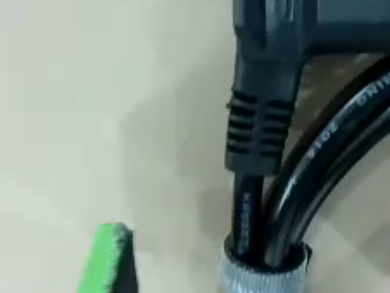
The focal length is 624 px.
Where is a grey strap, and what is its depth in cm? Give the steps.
Pixel: (261, 276)
Edge pixels: (223, 283), (305, 276)
Apparent size = √((305 - 223)² + (283 - 276)²) = 82 px
Real size ≈ 1.9 cm
Depth = focal length · real size / apparent size = 624 · 1.9 / 82 = 14.5 cm
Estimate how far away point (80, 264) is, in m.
0.17
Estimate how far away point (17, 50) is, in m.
0.15
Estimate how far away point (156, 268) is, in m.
0.16
